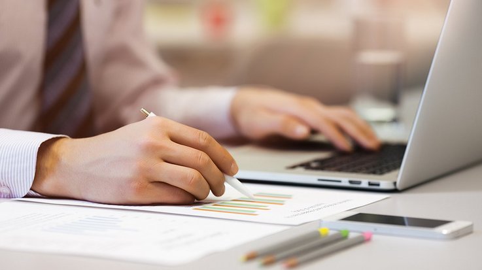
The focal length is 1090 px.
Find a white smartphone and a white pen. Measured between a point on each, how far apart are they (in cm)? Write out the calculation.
White smartphone: at (397, 225), depth ≈ 68.5 cm
White pen: at (227, 177), depth ≈ 77.6 cm
Difference across the image ≈ 11.1 cm
Depth difference = 77.6 - 68.5 = 9.1 cm
Total distance = sqrt(difference across the image^2 + depth difference^2) = sqrt(11.1^2 + 9.1^2) = 14.4 cm
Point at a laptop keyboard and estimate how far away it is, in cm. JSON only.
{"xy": [360, 161], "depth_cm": 94.1}
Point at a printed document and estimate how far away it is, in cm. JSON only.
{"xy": [258, 207], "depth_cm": 75.6}
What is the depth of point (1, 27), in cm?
105.1
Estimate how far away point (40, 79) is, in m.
1.109
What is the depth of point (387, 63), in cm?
133.7
